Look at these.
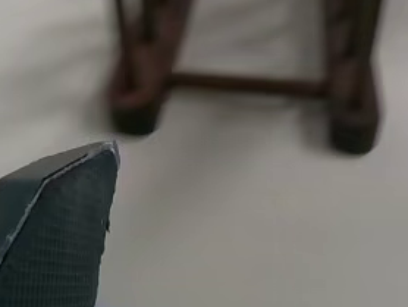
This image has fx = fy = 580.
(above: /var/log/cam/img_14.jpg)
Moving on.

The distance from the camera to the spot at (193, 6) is 35.0 cm.
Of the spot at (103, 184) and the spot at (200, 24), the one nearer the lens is the spot at (103, 184).
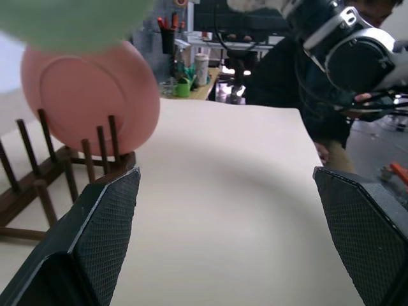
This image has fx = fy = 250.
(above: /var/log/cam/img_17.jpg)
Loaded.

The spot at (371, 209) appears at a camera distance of 6.8 cm.
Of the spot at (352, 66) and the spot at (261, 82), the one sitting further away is the spot at (261, 82).
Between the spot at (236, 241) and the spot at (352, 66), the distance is 23.7 cm.
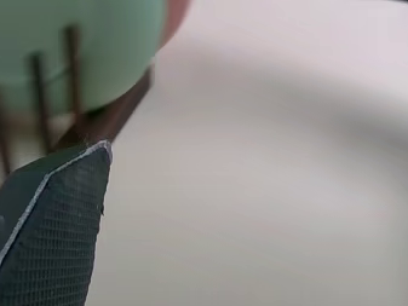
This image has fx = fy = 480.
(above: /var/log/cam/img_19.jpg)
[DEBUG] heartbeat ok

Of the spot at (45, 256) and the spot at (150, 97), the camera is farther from the spot at (150, 97).
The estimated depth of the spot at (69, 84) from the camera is 31.0 cm.
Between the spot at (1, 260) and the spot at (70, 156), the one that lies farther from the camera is the spot at (70, 156).
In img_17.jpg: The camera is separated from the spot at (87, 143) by 28.3 cm.
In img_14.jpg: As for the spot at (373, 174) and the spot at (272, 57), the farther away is the spot at (272, 57).
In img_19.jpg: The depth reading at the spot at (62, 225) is 7.9 cm.
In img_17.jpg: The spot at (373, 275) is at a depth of 6.7 cm.
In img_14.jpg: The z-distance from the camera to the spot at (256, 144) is 27.0 cm.
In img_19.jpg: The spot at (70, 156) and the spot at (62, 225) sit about 1.4 cm from each other.
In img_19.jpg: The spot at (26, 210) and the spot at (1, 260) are 0.9 cm apart.
